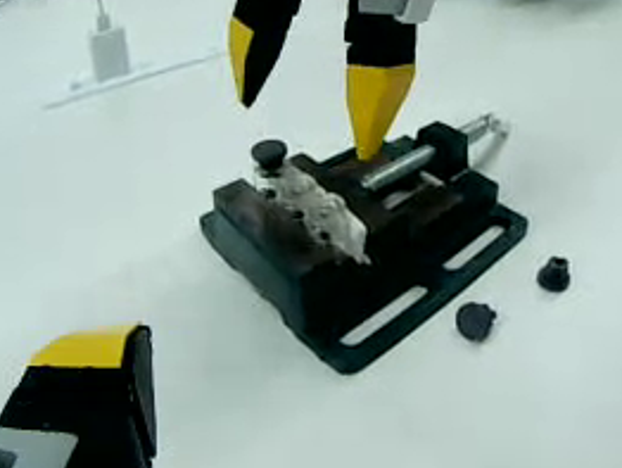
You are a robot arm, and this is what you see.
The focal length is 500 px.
(1) Which is closer: the loose stoppers located at (473, 321), the spot at (568, 98)? Answer in a sentence.
Solution: The nearer one is the loose stoppers located at (473, 321).
(2) Roughly how far is the spot at (578, 24) from the vise located at (381, 279) in the actual scene? Answer in a sentence.
Solution: It comes to 58.7 cm.
(3) Estimate how far from the lens the vise located at (381, 279) is. Tell me briefly.
Solution: 24.9 cm or so.
(4) Depth to the spot at (454, 84), please. Tell me briefly.
Solution: Depth: 44.7 cm.
(5) How far from the camera would you say the spot at (231, 388) is? Answer in a sentence.
Solution: That's 21.9 cm.
